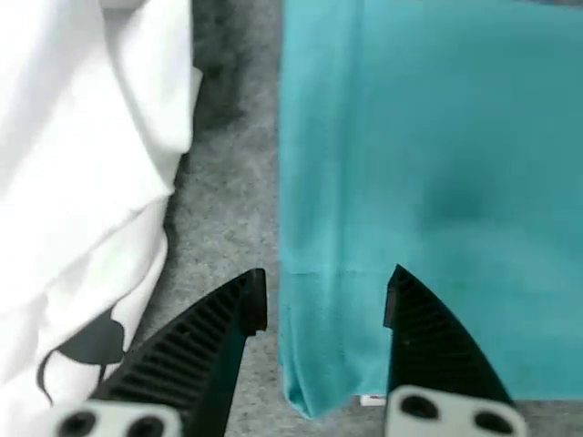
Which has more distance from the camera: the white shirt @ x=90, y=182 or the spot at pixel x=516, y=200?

The spot at pixel x=516, y=200

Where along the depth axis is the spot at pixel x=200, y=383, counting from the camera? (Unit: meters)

~0.083 m

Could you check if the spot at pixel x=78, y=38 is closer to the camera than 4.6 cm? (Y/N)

N

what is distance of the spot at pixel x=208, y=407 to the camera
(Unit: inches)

~3.3 in

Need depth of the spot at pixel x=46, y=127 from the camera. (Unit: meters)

~0.092 m

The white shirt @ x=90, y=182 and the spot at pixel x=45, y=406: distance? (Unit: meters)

~0.086 m

